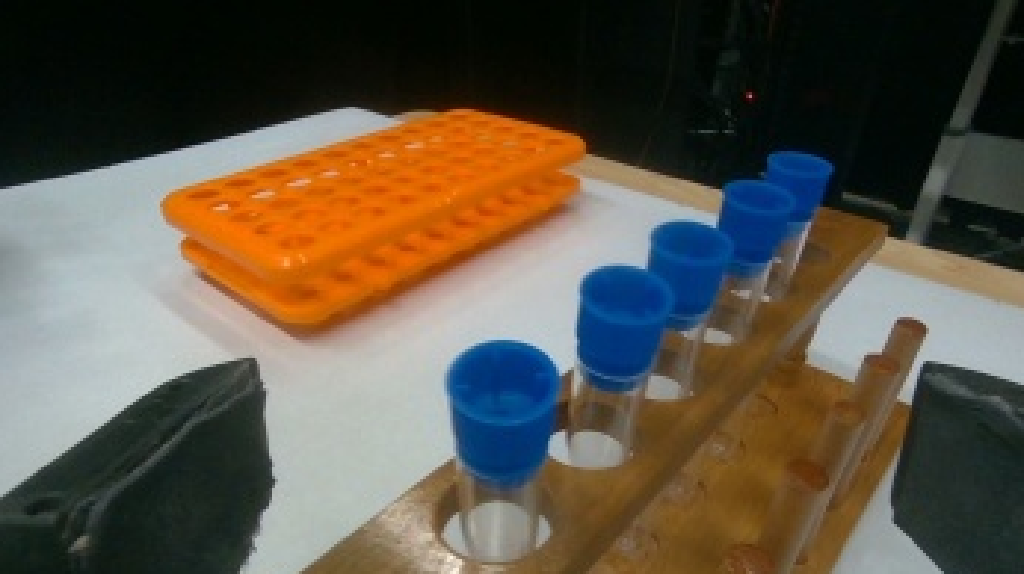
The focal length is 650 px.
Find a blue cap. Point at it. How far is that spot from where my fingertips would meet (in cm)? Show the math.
Where the fingertips would meet: pixel (564, 385), depth: about 11.2 cm
Blue cap: pixel (504, 377), depth: about 10.3 cm
Ahead = object depth - fingertip depth = 10.3 - 11.2 = -0.9 cm
Right of the fingertips: about -1.0 cm
Down from the fingertips: about -0.2 cm
Total distance = sqrt(ahead^2 + right^2 + down^2) = sqrt((-0.9)^2 + (-1.0)^2 + (-0.2)^2) = 1.4 cm
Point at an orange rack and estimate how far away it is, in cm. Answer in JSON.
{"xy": [324, 226], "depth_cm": 32.5}
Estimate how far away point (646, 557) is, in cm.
19.8
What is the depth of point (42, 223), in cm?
43.8
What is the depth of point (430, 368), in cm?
30.3
